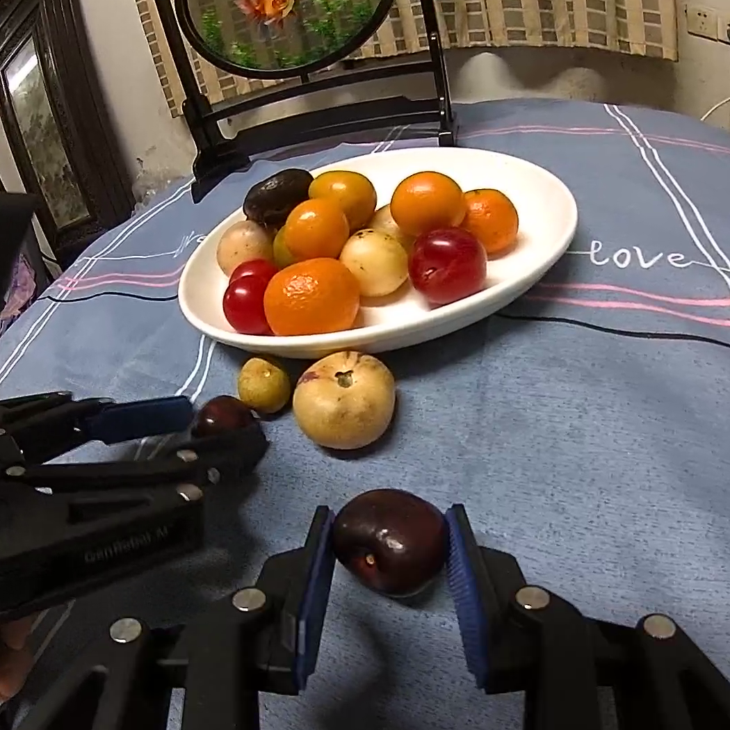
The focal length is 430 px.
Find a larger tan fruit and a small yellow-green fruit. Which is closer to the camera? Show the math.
Larger tan fruit: at (343, 408), depth ≈ 15.6 cm
Small yellow-green fruit: at (264, 386), depth ≈ 18.3 cm
Compare the depths: 15.6 < 18.3
Answer: larger tan fruit
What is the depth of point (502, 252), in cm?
23.7
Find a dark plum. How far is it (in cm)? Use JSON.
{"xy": [220, 410], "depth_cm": 16.9}
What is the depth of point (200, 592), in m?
0.141
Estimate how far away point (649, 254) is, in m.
0.214
